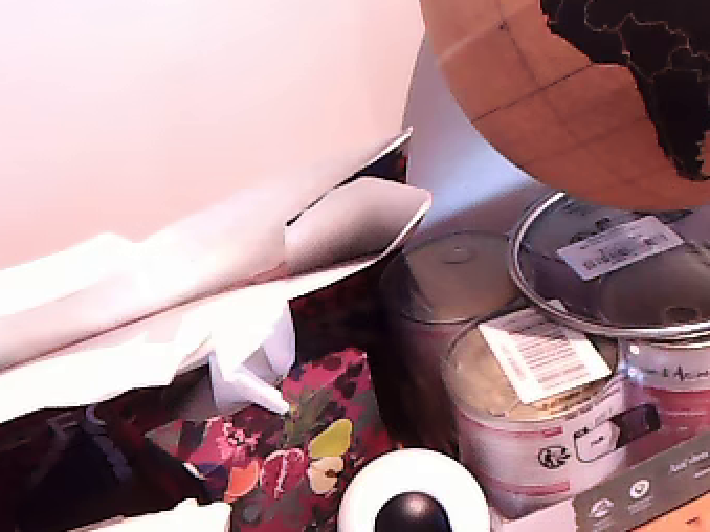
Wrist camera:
Going straight from the cork globe @ <675, 9> to the spot at pixel <625, 486> covers 27.4cm.
Of the spot at pixel <137, 191> and the cork globe @ <675, 9>, the shallower in depth is the cork globe @ <675, 9>.
Looking through the camera, the spot at pixel <568, 367> is about 51.1cm away.
The spot at pixel <13, 80> sits 55.3cm from the camera.
From where the picture was taken, the spot at pixel <141, 149> is about 59.0cm away.
The Euclidean distance from the spot at pixel <53, 438> to the spot at pixel <141, 149> measures 17.9cm.
The spot at pixel <225, 34> is at a depth of 56.9cm.
